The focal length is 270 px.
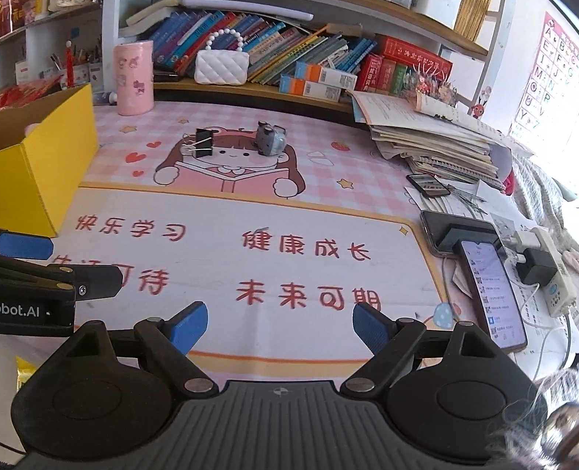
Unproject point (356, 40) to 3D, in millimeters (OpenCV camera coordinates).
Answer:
(180, -509, 568)

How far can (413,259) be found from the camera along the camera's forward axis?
305 millimetres

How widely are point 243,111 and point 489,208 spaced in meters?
0.548

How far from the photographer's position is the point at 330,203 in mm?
353

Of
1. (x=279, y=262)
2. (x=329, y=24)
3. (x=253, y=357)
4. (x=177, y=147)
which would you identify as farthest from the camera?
(x=329, y=24)

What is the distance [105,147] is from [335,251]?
0.401 meters

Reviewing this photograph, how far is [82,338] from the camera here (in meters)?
0.061

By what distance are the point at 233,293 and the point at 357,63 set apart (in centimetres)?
63.4

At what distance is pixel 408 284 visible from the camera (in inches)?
10.78

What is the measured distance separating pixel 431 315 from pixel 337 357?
4.67 inches

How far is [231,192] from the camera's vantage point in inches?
12.99

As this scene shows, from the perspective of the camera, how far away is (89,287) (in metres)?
0.103

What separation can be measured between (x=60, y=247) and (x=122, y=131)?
297mm

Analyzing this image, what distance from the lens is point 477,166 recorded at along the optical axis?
44.9 cm

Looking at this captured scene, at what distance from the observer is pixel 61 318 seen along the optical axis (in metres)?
0.079

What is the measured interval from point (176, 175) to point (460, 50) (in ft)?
2.635

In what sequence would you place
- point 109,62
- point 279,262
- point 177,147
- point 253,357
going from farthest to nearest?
1. point 109,62
2. point 177,147
3. point 279,262
4. point 253,357

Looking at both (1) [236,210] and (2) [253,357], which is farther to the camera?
(1) [236,210]

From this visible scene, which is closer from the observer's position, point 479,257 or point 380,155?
point 479,257

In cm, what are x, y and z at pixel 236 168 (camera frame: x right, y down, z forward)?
(-7.3, -9.3, 37.3)

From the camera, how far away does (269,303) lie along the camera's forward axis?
0.748 feet

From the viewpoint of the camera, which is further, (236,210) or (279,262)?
(236,210)

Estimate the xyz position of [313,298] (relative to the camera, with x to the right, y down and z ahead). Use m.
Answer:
(0.022, 0.056, 0.241)
